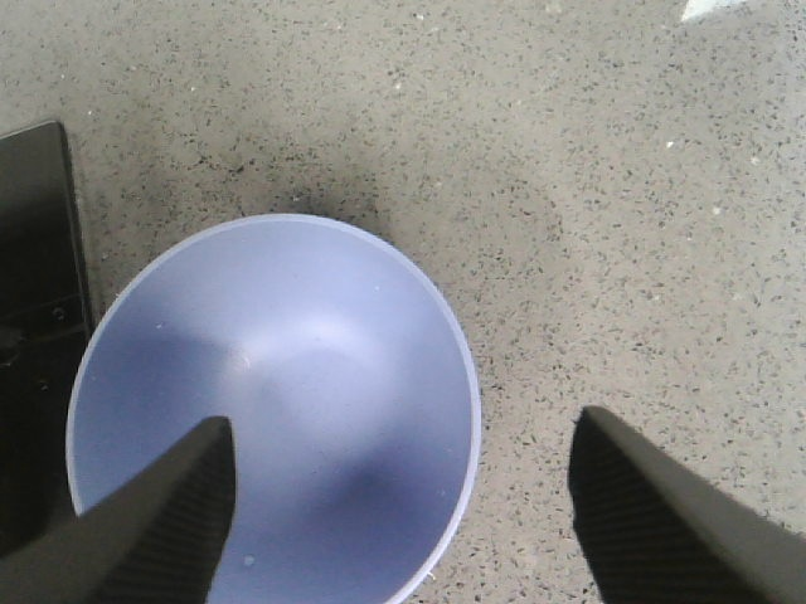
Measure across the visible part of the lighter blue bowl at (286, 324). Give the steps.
True span ≈ 15.1 cm
Edge pixels: (69, 409), (479, 409)
Apparent span = 479 - 69 = 410 px
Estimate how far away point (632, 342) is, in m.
0.275
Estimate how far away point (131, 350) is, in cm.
24.9
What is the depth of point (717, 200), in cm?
28.5
